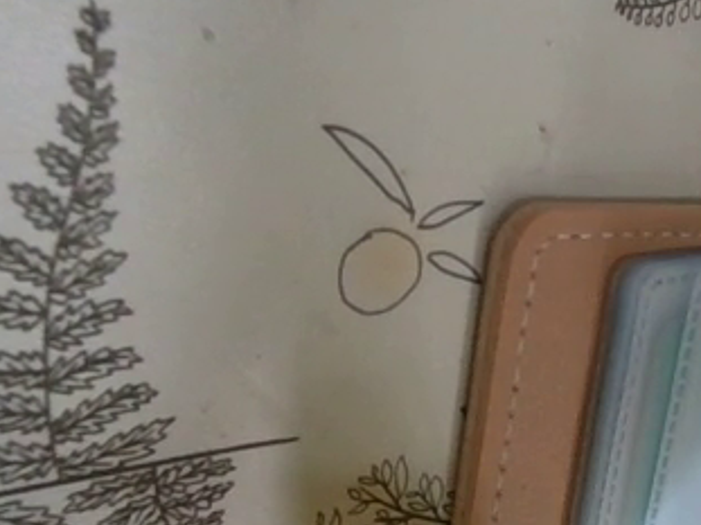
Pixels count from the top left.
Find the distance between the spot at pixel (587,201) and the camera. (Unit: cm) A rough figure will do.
about 9 centimeters

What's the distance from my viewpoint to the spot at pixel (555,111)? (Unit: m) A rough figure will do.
about 0.08 meters

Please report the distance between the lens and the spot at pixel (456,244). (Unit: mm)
about 81 millimeters

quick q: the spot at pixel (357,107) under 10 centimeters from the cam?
yes

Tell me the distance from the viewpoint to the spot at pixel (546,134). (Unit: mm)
about 83 millimeters

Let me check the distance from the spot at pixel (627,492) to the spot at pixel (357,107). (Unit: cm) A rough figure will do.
about 6 centimeters

